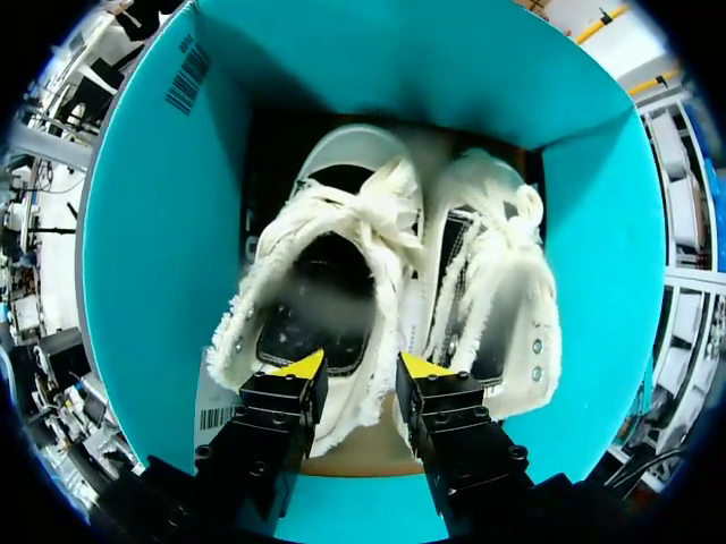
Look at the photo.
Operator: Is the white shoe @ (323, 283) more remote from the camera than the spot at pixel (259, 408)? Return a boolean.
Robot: true
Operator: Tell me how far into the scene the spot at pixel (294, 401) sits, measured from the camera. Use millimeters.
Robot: 72
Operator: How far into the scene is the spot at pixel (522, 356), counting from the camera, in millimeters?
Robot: 128
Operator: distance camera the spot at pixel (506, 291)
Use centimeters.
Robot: 13.7
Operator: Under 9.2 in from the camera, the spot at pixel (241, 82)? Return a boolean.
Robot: true
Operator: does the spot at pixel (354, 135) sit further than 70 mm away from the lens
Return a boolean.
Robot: true
